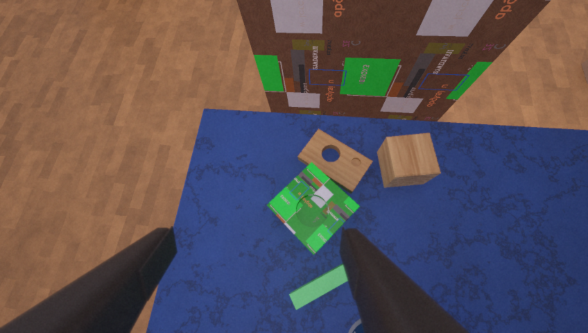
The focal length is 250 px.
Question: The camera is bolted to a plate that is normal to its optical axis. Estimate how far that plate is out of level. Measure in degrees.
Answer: 19

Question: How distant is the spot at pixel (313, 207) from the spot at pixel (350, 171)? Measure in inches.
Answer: 3

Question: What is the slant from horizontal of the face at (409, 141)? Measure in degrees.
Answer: 0

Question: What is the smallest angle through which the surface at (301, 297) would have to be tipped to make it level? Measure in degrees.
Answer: 0

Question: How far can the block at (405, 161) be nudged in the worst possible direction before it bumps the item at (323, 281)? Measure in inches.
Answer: 4

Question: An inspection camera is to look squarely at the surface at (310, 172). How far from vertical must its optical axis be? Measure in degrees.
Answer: 0

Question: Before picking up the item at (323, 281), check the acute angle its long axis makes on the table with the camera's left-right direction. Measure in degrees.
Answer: 27

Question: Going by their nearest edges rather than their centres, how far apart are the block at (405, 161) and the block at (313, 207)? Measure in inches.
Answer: 2

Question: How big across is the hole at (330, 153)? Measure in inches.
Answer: 1

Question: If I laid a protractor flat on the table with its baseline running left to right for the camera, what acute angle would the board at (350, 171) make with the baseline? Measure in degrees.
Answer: 36

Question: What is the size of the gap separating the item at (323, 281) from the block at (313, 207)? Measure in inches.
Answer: 1

